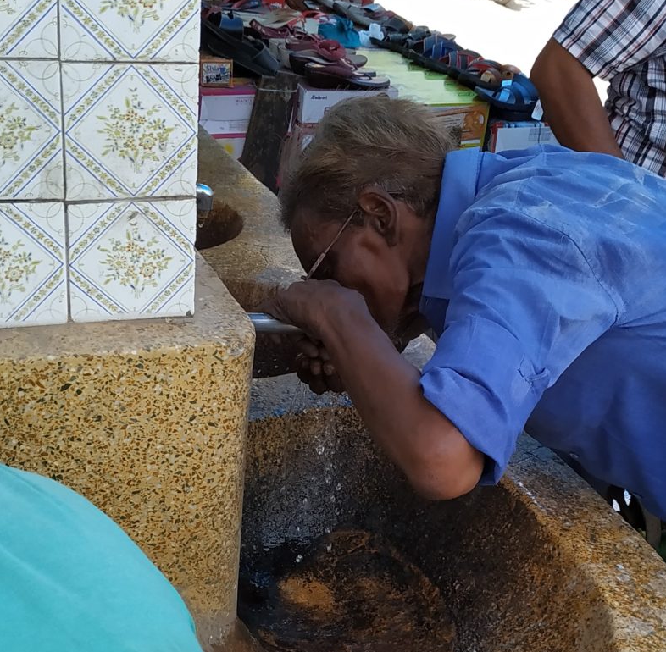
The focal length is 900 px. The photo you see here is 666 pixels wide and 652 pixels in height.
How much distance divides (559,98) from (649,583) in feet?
4.25

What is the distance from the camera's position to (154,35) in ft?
3.24

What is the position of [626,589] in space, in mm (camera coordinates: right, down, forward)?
(406, 365, 1225)

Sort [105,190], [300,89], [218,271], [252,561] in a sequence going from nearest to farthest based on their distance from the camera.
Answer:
[105,190] → [252,561] → [218,271] → [300,89]

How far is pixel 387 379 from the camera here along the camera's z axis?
115 centimetres

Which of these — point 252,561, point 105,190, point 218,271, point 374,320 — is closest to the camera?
point 105,190

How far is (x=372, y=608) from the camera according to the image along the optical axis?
159 cm

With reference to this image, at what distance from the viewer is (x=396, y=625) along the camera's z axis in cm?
154

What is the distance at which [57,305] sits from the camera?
1.10 metres

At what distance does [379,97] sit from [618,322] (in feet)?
1.93

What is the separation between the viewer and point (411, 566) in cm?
164

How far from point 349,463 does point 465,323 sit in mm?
718

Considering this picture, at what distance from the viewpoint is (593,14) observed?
203 centimetres

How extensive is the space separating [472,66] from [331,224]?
8.88 ft

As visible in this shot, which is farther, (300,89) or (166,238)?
(300,89)

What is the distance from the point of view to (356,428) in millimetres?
1692

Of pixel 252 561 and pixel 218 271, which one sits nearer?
pixel 252 561

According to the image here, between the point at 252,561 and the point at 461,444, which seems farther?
the point at 252,561

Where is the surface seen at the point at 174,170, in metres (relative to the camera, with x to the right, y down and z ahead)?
(-0.18, -0.18, 1.06)

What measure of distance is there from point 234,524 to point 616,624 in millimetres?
537

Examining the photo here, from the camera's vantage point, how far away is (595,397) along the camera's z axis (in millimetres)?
1303

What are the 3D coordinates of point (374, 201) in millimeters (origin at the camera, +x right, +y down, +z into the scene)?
(64, -190, 1378)

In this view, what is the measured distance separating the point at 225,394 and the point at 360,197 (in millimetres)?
408
